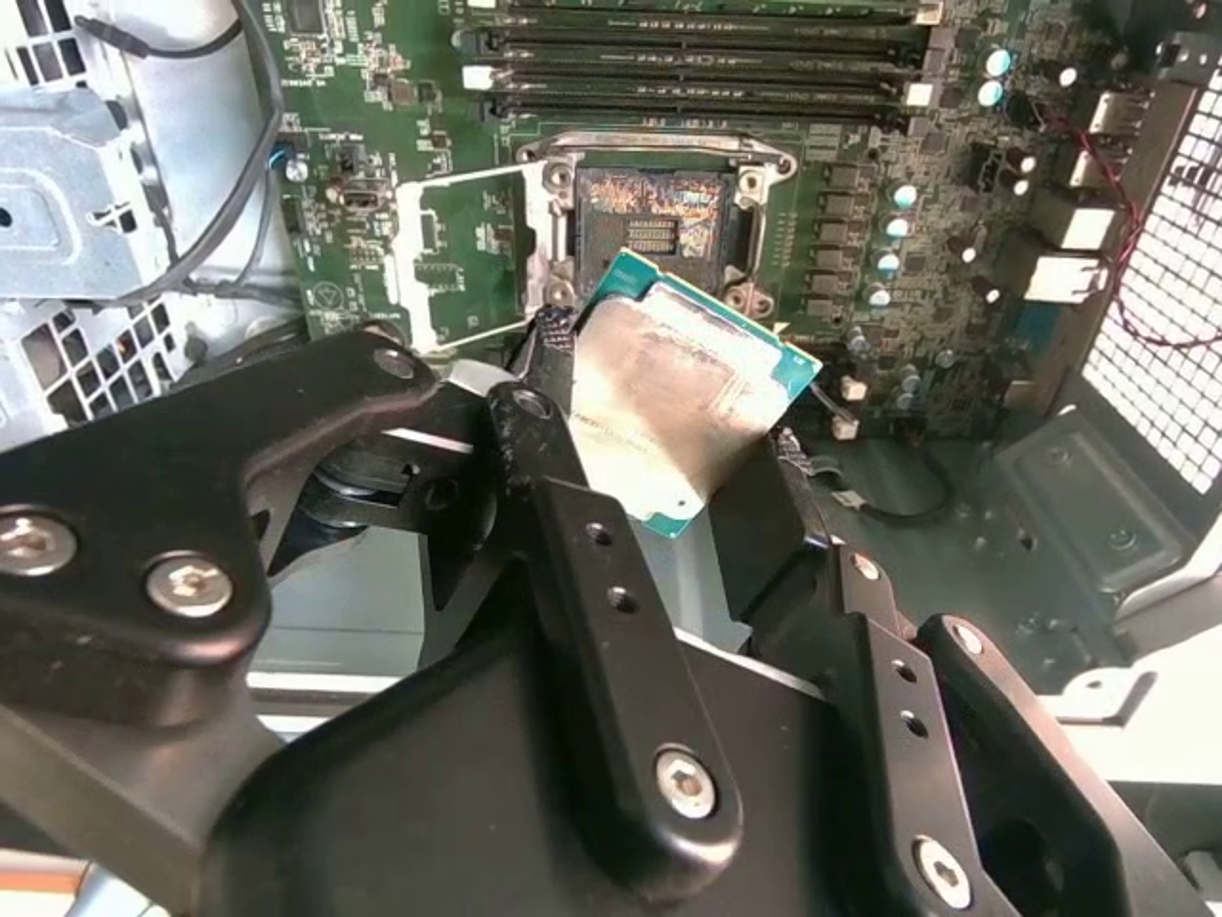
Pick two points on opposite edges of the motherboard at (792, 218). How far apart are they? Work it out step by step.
True span ≈ 30.0 cm
Endpoints: (287, 218), (1117, 218)
Apparent span = 1117 - 287 = 830 px
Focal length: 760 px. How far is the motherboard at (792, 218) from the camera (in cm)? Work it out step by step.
Depth = focal length * true span / apparent span = 760 * 30.0 / 830 = 27.5 cm
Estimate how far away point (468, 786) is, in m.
0.061
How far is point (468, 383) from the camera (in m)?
0.120
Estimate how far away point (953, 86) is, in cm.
26.1
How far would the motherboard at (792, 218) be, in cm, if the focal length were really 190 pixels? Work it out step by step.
Depth = focal length * true span / apparent span = 190 * 30.0 / 830 = 6.9 cm
